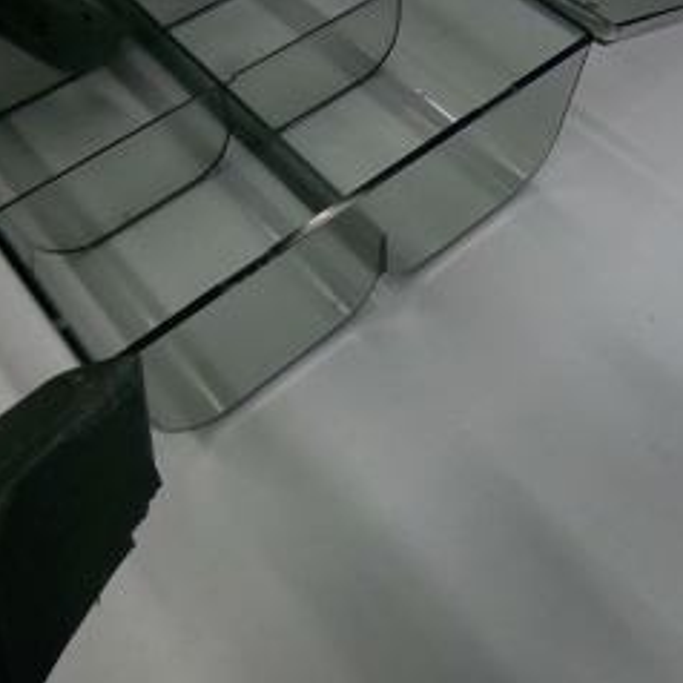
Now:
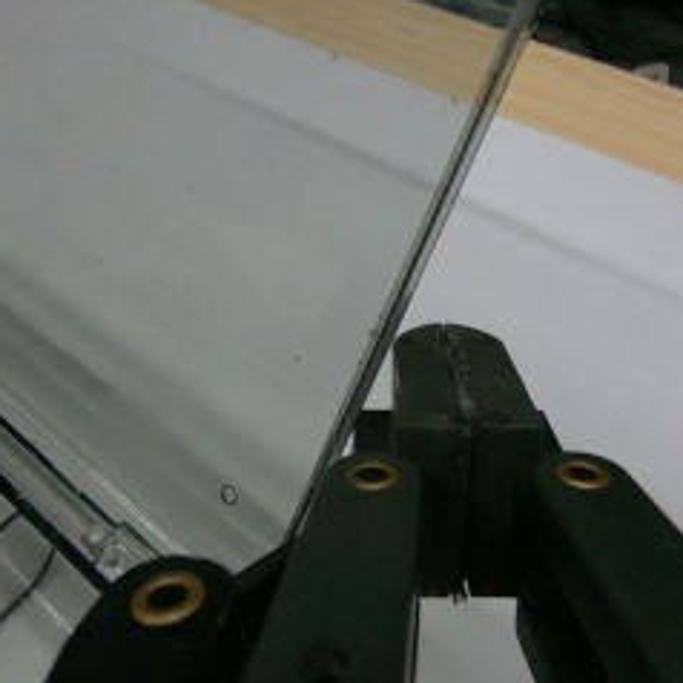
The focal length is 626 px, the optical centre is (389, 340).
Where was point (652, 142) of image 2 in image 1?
out of view
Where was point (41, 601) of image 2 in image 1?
[377, 84]
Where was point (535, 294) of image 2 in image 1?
out of view
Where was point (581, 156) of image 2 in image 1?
out of view
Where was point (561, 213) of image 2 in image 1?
out of view
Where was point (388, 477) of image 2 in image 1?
on the gripper
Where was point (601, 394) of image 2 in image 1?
out of view
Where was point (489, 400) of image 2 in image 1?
on the gripper
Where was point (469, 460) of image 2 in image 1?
out of view
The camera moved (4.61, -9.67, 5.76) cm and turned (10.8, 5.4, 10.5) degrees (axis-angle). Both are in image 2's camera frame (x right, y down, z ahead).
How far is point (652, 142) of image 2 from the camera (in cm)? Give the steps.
Match in image 1: out of view, so can't triangulate
Depth by eye ≈ 27.7 cm
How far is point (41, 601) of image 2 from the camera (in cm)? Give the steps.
Match in image 1: (377, 84)
Lens distortion: small
Corrected for the turn = (377, 84) rotated by (-10.8, -5.4, -10.5) degrees = (286, 222)
Parallax in y = 222 − 601 = -379 px
Pixels from centre = 222 − 340 = -118 px
Depth = (focal length × move down − pixels from centre × move ahead) ÷ parallax = (626 × (-9.67) − (-118) × 5.76) ÷ (-379) = (-6053.42 − (-679.68)) ÷ (-379) = -5373.74 ÷ (-379) = 14.2 cm
